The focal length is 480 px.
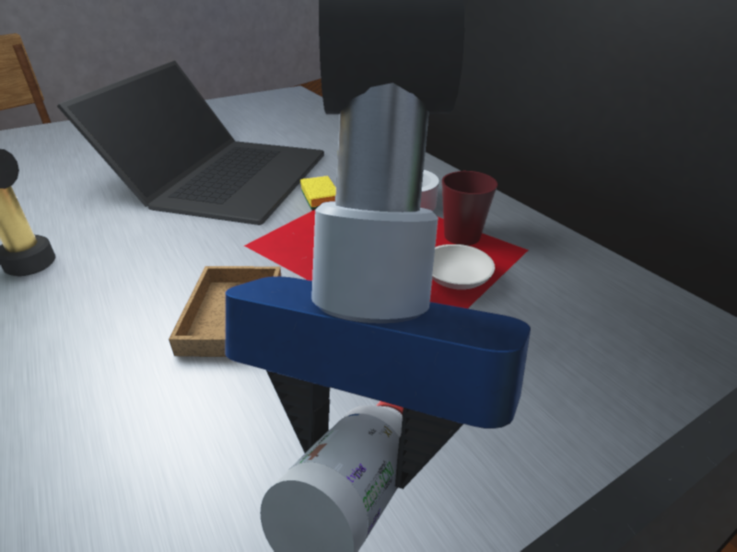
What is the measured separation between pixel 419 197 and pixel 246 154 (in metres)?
0.92

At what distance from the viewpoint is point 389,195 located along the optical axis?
214mm

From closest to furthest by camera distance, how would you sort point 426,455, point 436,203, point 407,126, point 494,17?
point 407,126, point 426,455, point 436,203, point 494,17

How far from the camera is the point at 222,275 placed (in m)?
0.69

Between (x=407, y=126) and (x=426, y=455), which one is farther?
(x=426, y=455)

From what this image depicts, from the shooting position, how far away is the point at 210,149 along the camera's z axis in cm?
105.7

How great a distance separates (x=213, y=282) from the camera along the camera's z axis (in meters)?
0.70

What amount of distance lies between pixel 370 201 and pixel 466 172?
606 mm

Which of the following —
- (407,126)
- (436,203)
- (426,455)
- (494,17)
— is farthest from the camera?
(494,17)

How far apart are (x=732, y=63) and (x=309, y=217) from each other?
662 mm

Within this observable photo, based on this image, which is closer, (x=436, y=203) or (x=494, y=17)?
(x=436, y=203)

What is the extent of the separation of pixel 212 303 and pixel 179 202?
308mm

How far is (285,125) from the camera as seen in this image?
4.137ft

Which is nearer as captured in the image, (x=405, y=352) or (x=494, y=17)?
(x=405, y=352)

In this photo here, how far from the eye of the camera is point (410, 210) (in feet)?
0.73

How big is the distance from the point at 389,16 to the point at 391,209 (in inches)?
3.04

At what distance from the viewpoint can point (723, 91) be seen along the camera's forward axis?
2.239 feet

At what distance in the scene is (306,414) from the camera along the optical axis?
0.872ft

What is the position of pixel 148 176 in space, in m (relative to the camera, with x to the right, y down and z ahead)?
(-0.406, -0.185, 0.897)

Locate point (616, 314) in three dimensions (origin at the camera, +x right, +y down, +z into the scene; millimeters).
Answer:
(331, 51, 646)

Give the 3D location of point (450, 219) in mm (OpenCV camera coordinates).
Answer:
(130, -89, 763)

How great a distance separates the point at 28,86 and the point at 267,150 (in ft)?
3.87

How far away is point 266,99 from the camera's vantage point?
1.45 metres
